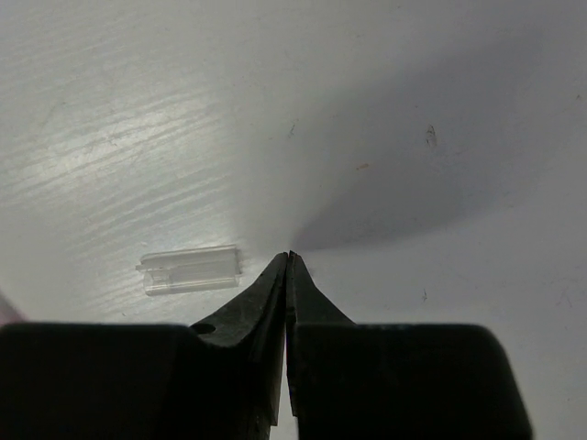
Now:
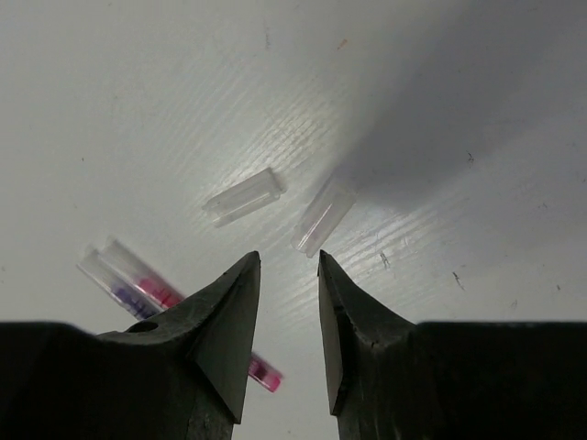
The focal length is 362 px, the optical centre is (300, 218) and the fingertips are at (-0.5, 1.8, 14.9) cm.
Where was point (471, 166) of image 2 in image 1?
[423, 303]
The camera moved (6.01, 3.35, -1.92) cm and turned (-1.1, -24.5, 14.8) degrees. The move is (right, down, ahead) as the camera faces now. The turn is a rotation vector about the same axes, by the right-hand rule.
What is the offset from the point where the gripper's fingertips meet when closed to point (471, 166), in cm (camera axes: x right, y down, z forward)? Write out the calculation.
Match in image 1: (423, 303)
Lens distortion: small
Without the rotation = (423, 303) rotated by (1.1, 24.5, -14.8) degrees = (664, 252)
Shift in x = 664 - 471 = 193 px
Pixels from centre = 664 - 300 = 364 px
Depth = (focal length × move right - pixels from centre × move ahead) / shift = (362 × 6.01 - 364 × (-1.92)) / 193 = (2175.62 - (-698.88)) / 193 = 2874.5 / 193 = 14.9 cm
Right of the camera = (x - centre x) × depth / focal length = (471 - 300) × 14.9 / 362 = 7.0 cm
Down from the camera = (y - centre y) × depth / focal length = (166 - 218) × 14.9 / 362 = -2.1 cm
Offset = (right, down, depth) - fingertips = (7.0, -2.1, 14.9) - (-0.5, 1.8, 14.9) = (7.5, -3.9, 0.0) cm
Between the fingers? no
